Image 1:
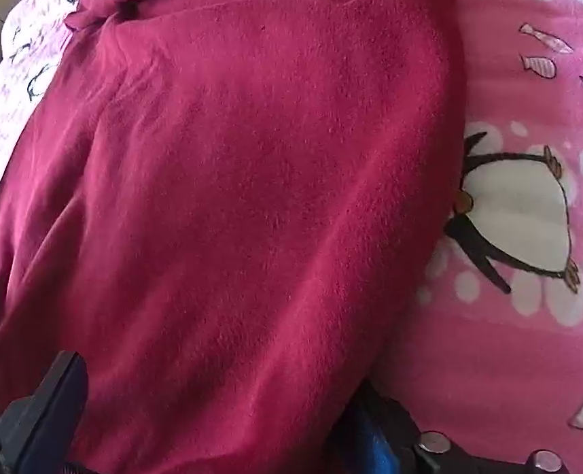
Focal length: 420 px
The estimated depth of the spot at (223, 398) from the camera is 12.1 cm.
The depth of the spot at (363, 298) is 10.5 cm.
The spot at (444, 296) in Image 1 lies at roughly 11.4 cm from the camera.
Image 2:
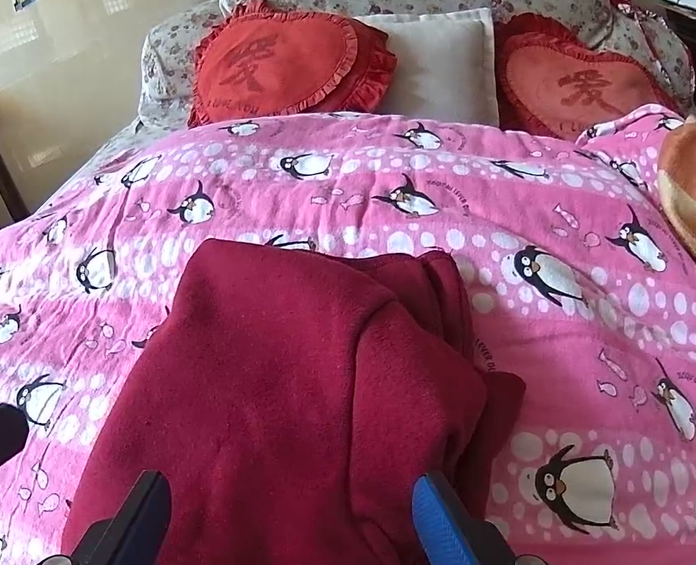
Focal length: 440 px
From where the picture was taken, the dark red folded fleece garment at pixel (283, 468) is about 16.5 cm away.
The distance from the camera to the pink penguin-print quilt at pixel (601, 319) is 25.5 cm.
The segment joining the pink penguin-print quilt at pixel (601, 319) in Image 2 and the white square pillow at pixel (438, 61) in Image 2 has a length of 63.0 cm.
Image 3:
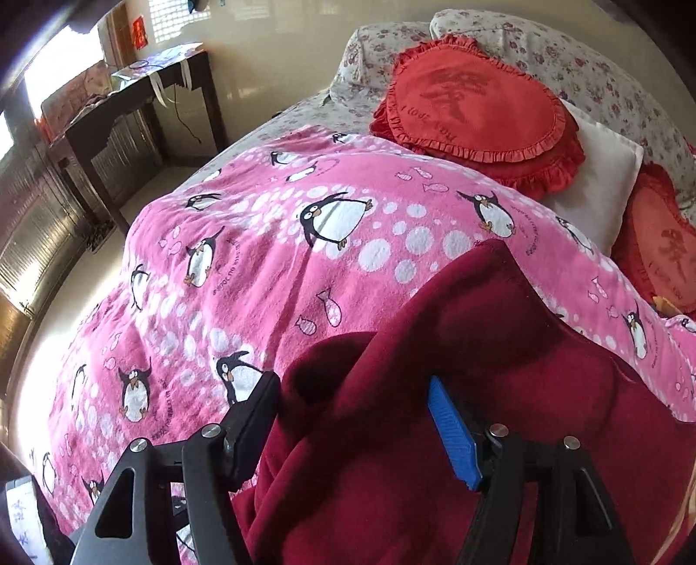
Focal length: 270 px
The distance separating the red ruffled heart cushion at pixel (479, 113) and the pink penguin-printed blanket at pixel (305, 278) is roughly 42.1 cm.
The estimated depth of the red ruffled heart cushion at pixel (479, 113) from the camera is 32.2 cm.
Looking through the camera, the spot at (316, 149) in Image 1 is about 14.1 cm away.
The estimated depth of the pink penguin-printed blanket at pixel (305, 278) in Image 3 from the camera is 17.2 cm.
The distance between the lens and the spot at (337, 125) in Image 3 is 48.0 cm.
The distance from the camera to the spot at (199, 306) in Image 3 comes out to 18.5 cm.
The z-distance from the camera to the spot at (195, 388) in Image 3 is 17.3 cm.
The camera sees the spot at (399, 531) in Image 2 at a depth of 14.0 cm.
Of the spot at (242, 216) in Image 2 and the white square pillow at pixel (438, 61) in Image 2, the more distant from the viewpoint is the white square pillow at pixel (438, 61) in Image 2.
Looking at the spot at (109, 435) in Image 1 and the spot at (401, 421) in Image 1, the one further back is the spot at (109, 435) in Image 1.
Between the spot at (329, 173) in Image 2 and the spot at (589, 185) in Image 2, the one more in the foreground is the spot at (589, 185) in Image 2.
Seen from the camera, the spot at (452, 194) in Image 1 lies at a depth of 11.5 cm.
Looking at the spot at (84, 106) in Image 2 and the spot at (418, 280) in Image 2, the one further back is the spot at (84, 106) in Image 2.
